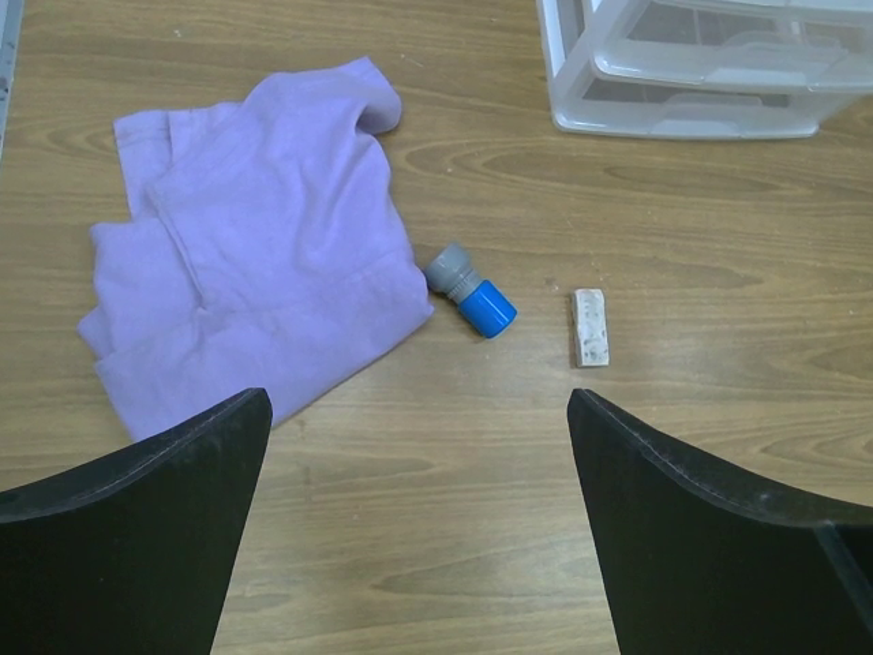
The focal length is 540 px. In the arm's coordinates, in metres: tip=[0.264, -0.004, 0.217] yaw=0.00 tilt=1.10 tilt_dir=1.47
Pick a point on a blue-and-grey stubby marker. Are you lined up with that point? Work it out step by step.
Blue-and-grey stubby marker: pixel (453, 276)
Going straight down, the gripper lands at: (371, 430)
Gap right in the picture ≈ 0.047 m
Gap up in the picture ≈ 0.095 m
Picture right, in the arm's axes = (cos(yaw), sin(yaw)) = (cos(0.00), sin(0.00)) = (1.000, 0.000)
Picture up, in the arm's axes = (-sin(yaw), cos(yaw)) = (0.000, 1.000)
Move = gap right * picture right + gap up * picture up = 0.047 * (1.000, 0.000) + 0.095 * (0.000, 1.000) = (0.047, 0.095) m
Target = tip + move = (0.264, -0.004) + (0.047, 0.095) = (0.311, 0.091) m
Distance to move = sqrt(0.047^2 + 0.095^2) = 0.106 m
Lined up (within 0.02 m)? 0.106 >= 0.02, so no
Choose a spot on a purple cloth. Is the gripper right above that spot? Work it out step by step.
Purple cloth: pixel (259, 269)
Going straight down, the gripper lands at: (371, 430)
Gap right in the picture ≈ -0.071 m
Gap up in the picture ≈ 0.092 m
Picture right, in the arm's axes = (cos(yaw), sin(yaw)) = (cos(0.00), sin(0.00)) = (1.000, 0.000)
Picture up, in the arm's axes = (-sin(yaw), cos(yaw)) = (0.000, 1.000)
Move = gap right * picture right + gap up * picture up = -0.071 * (1.000, 0.000) + 0.092 * (0.000, 1.000) = (-0.071, 0.092) m
Target = tip + move = (0.264, -0.004) + (-0.071, 0.092) = (0.193, 0.088) m
Distance to move = sqrt((-0.071)^2 + 0.092^2) = 0.116 m
Lined up (within 0.02 m)? 0.116 >= 0.02, so no
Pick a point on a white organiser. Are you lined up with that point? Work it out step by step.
White organiser: pixel (644, 101)
Going straight down, the gripper lands at: (371, 430)
Gap right in the picture ≈ 0.185 m
Gap up in the picture ≈ 0.230 m
Picture right, in the arm's axes = (cos(yaw), sin(yaw)) = (cos(0.00), sin(0.00)) = (1.000, 0.000)
Picture up, in the arm's axes = (-sin(yaw), cos(yaw)) = (0.000, 1.000)
Move = gap right * picture right + gap up * picture up = 0.185 * (1.000, 0.000) + 0.230 * (0.000, 1.000) = (0.185, 0.230) m
Target = tip + move = (0.264, -0.004) + (0.185, 0.230) = (0.449, 0.226) m
Distance to move = sqrt(0.185^2 + 0.230^2) = 0.295 m
Lined up (within 0.02 m)? 0.295 >= 0.02, so no
